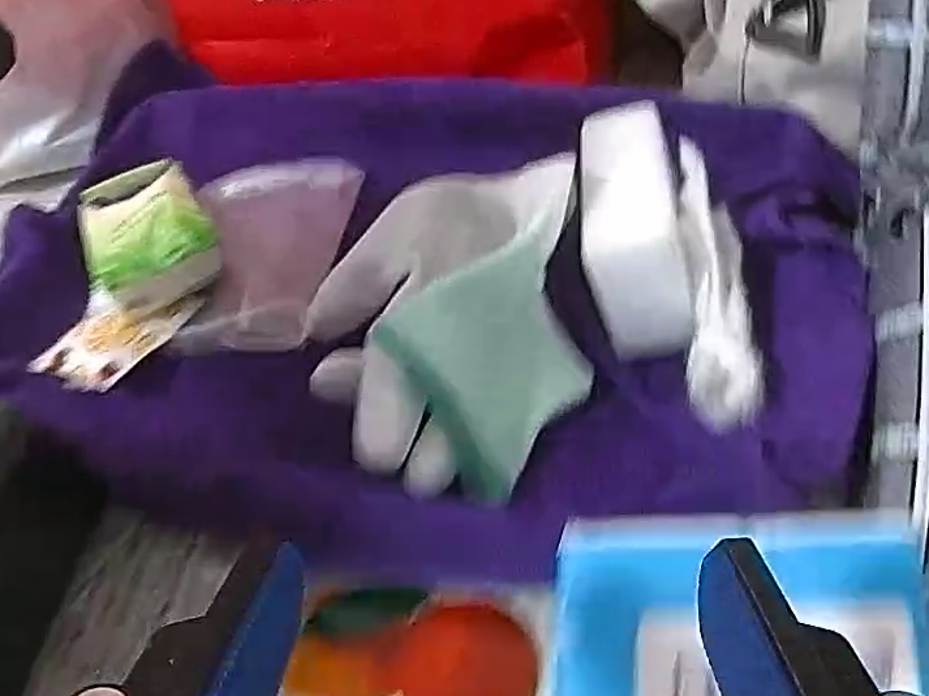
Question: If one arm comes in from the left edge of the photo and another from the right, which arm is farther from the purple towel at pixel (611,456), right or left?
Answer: left

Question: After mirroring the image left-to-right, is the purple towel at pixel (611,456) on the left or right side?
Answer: left

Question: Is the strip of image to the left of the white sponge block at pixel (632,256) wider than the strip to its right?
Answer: yes

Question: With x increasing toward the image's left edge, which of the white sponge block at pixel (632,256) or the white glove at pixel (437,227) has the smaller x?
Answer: the white sponge block

